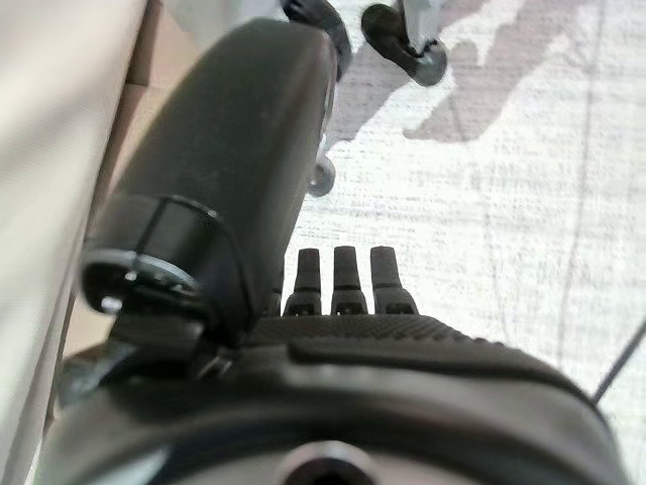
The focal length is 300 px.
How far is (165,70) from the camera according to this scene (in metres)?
0.399

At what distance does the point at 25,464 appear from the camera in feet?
1.163

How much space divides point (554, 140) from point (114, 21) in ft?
2.465

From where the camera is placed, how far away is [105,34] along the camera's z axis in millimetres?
327

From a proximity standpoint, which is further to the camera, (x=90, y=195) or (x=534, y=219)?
(x=534, y=219)

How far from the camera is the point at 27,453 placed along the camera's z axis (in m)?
0.355

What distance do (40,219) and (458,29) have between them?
79.2 cm

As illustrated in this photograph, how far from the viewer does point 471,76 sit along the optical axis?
0.626m

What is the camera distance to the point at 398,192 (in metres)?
0.646

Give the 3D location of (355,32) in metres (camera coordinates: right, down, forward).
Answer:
(0.123, -0.448, 0.666)

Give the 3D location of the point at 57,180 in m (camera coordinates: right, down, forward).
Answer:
(-0.252, -0.062, 0.319)

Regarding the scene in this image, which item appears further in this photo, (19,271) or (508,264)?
(508,264)

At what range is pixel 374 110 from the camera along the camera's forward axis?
25.90 inches

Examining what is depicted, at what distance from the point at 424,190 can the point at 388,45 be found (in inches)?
11.85

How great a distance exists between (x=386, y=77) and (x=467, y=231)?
0.367 metres

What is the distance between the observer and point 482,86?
2.042 ft

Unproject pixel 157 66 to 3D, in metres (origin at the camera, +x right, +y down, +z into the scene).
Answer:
(-0.181, -0.222, 0.393)

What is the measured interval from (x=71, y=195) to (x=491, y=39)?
788 millimetres

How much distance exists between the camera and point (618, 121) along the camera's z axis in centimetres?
57.9

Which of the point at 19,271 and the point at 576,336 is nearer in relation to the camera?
the point at 19,271

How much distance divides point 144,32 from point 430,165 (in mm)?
539
